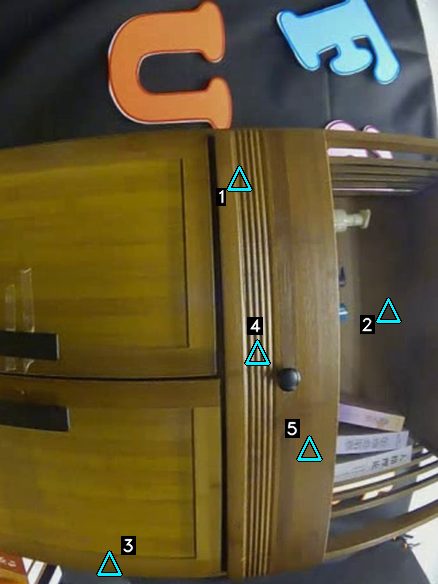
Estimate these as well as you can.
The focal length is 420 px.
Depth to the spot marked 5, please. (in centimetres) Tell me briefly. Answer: Looks like 45.3 centimetres.
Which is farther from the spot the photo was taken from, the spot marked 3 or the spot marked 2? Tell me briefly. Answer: That would be the spot marked 2.
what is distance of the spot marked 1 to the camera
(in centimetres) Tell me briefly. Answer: The depth is 42.8 centimetres.
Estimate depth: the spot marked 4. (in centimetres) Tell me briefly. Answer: About 43.9 centimetres.
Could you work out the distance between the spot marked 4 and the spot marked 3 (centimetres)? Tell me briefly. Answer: roughly 34.2 centimetres
